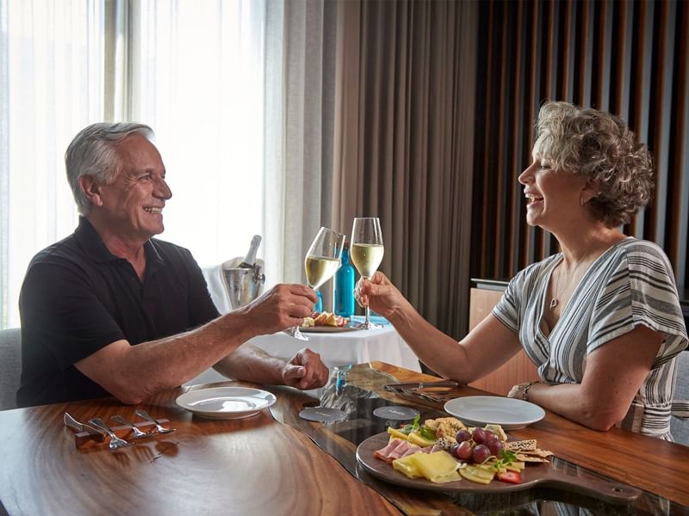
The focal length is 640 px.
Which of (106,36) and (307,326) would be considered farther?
(106,36)

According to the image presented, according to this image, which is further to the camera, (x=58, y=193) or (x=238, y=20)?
(x=238, y=20)

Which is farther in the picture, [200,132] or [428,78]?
[428,78]

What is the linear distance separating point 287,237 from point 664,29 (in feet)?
7.56

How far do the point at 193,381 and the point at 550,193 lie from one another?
154 centimetres

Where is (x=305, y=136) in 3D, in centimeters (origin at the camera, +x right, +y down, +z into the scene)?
(-23, -73, 385)

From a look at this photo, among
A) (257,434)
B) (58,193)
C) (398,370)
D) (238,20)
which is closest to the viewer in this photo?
(257,434)

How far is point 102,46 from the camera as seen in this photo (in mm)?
3084

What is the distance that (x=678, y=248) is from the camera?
329 cm

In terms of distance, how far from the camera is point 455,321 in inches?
186

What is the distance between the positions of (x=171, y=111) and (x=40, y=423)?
97.2 inches

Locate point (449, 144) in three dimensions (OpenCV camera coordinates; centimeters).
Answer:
(74, -80, 454)

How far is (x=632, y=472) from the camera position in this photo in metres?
0.98

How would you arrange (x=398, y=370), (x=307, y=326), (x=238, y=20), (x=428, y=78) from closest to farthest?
(x=398, y=370), (x=307, y=326), (x=238, y=20), (x=428, y=78)

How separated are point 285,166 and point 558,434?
2.85 meters

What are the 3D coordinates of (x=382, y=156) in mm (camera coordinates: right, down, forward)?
(252, -670, 4227)

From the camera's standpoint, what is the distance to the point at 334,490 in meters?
0.88

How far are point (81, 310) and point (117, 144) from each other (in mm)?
582

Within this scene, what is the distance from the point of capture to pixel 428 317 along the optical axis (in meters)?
4.56

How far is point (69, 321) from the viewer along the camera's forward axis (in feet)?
4.74

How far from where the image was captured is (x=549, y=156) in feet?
5.56

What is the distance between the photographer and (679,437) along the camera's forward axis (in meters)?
1.57

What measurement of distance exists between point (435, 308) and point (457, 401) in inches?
129
